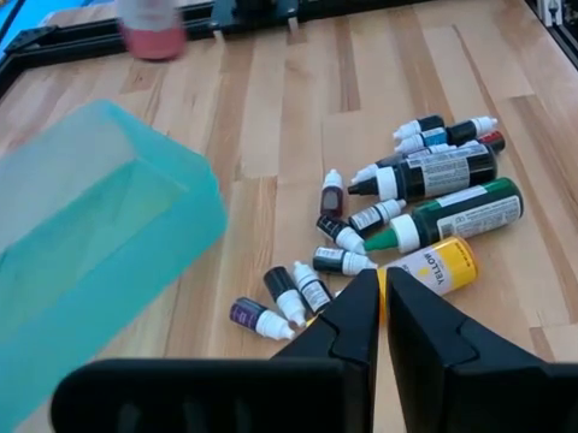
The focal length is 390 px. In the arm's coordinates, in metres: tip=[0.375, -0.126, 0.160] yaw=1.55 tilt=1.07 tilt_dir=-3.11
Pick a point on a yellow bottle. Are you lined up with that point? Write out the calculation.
Yellow bottle: at (440, 265)
Where the gripper would land, going straight down: (393, 429)
Gap right in the image ≈ 0.038 m
Gap up in the image ≈ 0.089 m
Image right, in the arm's axes = (cos(yaw), sin(yaw)) = (cos(1.55), sin(1.55)) = (0.021, 1.000)
Image up, in the arm's axes = (-sin(yaw), cos(yaw)) = (-1.000, 0.021)
Move = gap right · image right + gap up · image up = 0.038 · (0.021, 1.000) + 0.089 · (-1.000, 0.021) = (-0.088, 0.040) m
Target = tip + move = (0.375, -0.126) + (-0.088, 0.040) = (0.287, -0.086) m
Length of the move = √((-0.088)² + 0.040²) = 0.097 m
Lined up (within 0.02 m)? 0.097 ≥ 0.02, so no
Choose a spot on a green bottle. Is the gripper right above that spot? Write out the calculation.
Green bottle: at (478, 209)
Where the gripper would land, going straight down: (393, 429)
Gap right in the image ≈ 0.072 m
Gap up in the image ≈ 0.133 m
Image right, in the arm's axes = (cos(yaw), sin(yaw)) = (cos(1.55), sin(1.55)) = (0.021, 1.000)
Image up, in the arm's axes = (-sin(yaw), cos(yaw)) = (-1.000, 0.021)
Move = gap right · image right + gap up · image up = 0.072 · (0.021, 1.000) + 0.133 · (-1.000, 0.021) = (-0.131, 0.075) m
Target = tip + move = (0.375, -0.126) + (-0.131, 0.075) = (0.244, -0.051) m
Length of the move = √((-0.131)² + 0.075²) = 0.151 m
Lined up (within 0.02 m)? 0.151 ≥ 0.02, so no
